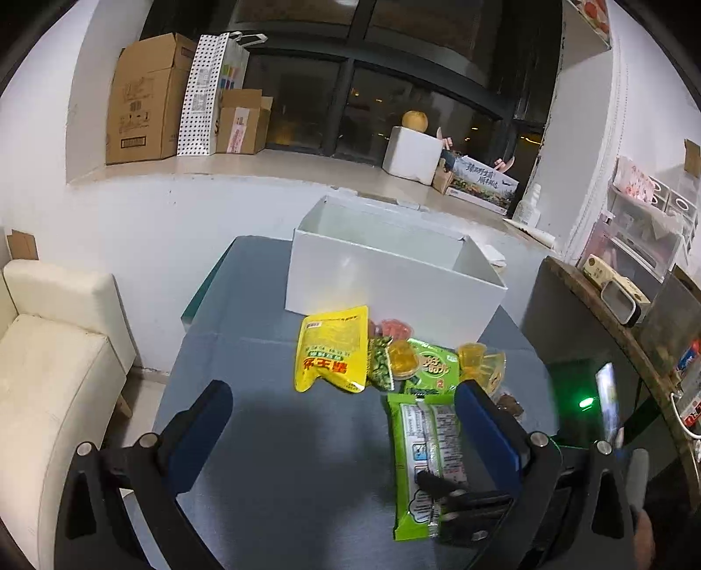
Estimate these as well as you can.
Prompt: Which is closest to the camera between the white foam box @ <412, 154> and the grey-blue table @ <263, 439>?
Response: The grey-blue table is nearer the lens.

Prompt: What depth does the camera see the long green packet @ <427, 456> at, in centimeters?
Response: That's 20.9 centimeters.

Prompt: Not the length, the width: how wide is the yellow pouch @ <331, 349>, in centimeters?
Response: Looks like 8.2 centimeters.

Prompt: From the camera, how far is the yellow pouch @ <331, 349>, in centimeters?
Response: That's 29.3 centimeters.

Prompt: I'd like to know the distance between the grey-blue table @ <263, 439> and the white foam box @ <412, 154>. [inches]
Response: Looks like 35.8 inches.

